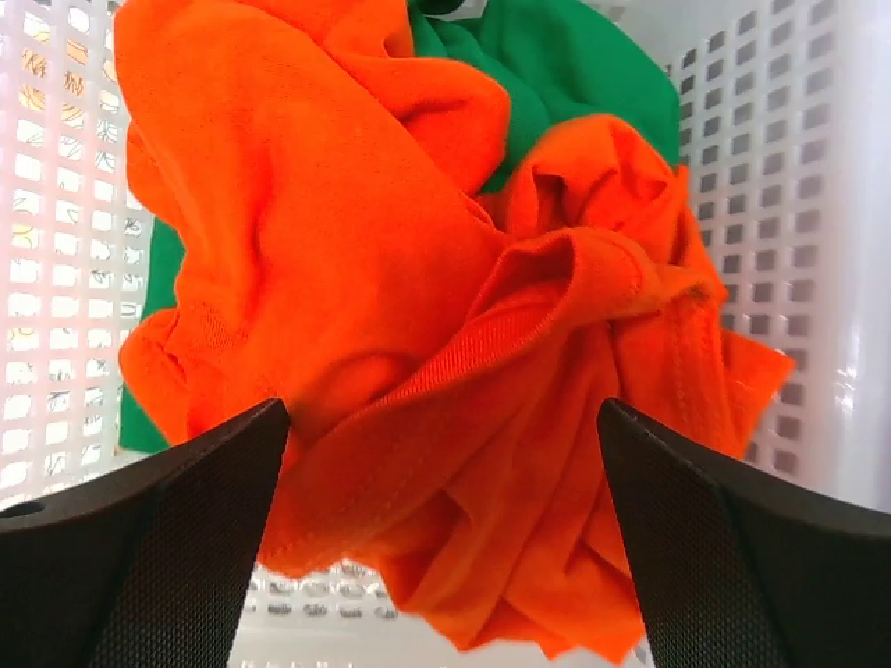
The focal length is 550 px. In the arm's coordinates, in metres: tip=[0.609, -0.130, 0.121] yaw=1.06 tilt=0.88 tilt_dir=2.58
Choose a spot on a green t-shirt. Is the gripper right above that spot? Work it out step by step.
Green t-shirt: pixel (571, 70)
Spot straight below the gripper: (440, 410)
Error right in the picture: about 0.048 m
Error up in the picture: about 0.115 m
Picture right, in the arm's axes = (cos(yaw), sin(yaw)) = (cos(1.06), sin(1.06)) = (0.489, 0.872)
Picture up, in the arm's axes = (-sin(yaw), cos(yaw)) = (-0.872, 0.489)
Move = error right * picture right + error up * picture up = 0.048 * (0.489, 0.872) + 0.115 * (-0.872, 0.489) = (-0.077, 0.098) m
Target = tip + move = (0.609, -0.130) + (-0.077, 0.098) = (0.532, -0.032) m
Length of the move = sqrt((-0.077)^2 + 0.098^2) = 0.125 m
Lined up (within 0.02 m)? 0.125 >= 0.02, so no
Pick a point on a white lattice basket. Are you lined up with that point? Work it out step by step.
White lattice basket: pixel (780, 209)
Spot straight below the gripper: (440, 410)
Error right in the picture: about 0.109 m
Error up in the picture: about 0.061 m
Picture right, in the arm's axes = (cos(yaw), sin(yaw)) = (cos(1.06), sin(1.06)) = (0.489, 0.872)
Picture up, in the arm's axes = (-sin(yaw), cos(yaw)) = (-0.872, 0.489)
Move = error right * picture right + error up * picture up = 0.109 * (0.489, 0.872) + 0.061 * (-0.872, 0.489) = (0.000, 0.125) m
Target = tip + move = (0.609, -0.130) + (0.000, 0.125) = (0.609, -0.005) m
Length of the move = sqrt(0.000^2 + 0.125^2) = 0.125 m
Lined up (within 0.02 m)? 0.125 >= 0.02, so no
